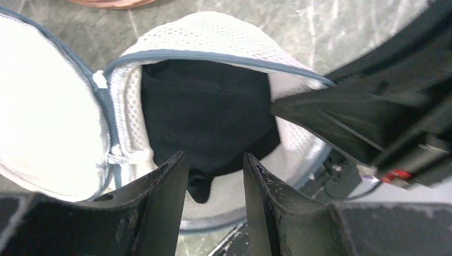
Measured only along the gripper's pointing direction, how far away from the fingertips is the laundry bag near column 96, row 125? 0.6 inches.
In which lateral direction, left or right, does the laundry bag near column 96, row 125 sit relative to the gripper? Left.
